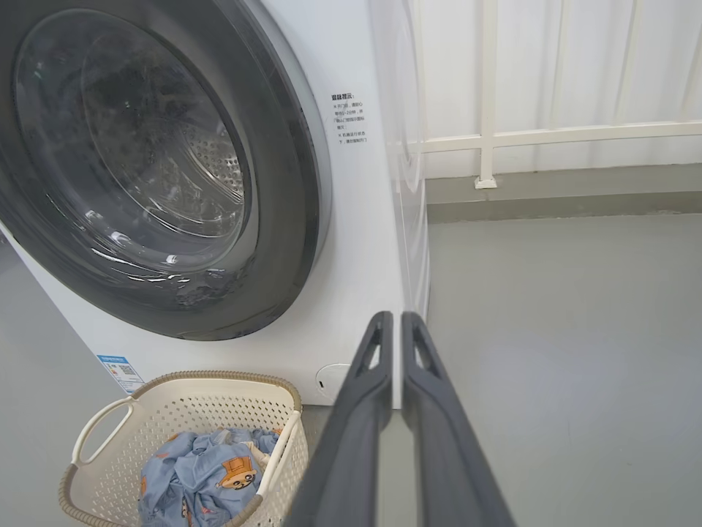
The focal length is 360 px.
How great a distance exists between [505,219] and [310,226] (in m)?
0.882

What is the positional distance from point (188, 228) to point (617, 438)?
0.678 m

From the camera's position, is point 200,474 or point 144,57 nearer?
point 144,57

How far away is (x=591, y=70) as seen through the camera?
92.0cm

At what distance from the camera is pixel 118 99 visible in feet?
1.469

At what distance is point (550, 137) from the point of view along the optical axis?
1008mm

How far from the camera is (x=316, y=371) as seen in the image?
1.840ft

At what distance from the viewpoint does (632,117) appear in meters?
0.957

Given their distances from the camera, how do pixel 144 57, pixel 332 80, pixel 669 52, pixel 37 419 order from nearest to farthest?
pixel 332 80, pixel 144 57, pixel 37 419, pixel 669 52

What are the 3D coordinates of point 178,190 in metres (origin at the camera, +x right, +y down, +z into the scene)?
(-0.230, -0.098, 0.508)

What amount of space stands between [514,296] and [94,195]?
770mm

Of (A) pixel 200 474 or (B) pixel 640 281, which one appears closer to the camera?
(A) pixel 200 474

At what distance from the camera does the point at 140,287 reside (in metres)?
0.498

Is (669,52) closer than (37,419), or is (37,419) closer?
(37,419)

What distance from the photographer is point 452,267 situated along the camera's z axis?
2.996 ft

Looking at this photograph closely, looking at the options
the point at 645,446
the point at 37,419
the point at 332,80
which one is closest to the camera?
the point at 332,80

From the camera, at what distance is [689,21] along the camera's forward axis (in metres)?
0.802

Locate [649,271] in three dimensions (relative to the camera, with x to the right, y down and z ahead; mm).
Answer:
(680, 18, 765)

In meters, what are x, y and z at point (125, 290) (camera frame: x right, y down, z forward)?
(-0.299, 0.036, 0.507)

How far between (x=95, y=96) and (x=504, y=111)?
0.990m

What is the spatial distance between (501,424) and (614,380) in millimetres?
210

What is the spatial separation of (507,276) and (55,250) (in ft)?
2.740

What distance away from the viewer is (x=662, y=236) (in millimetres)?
868
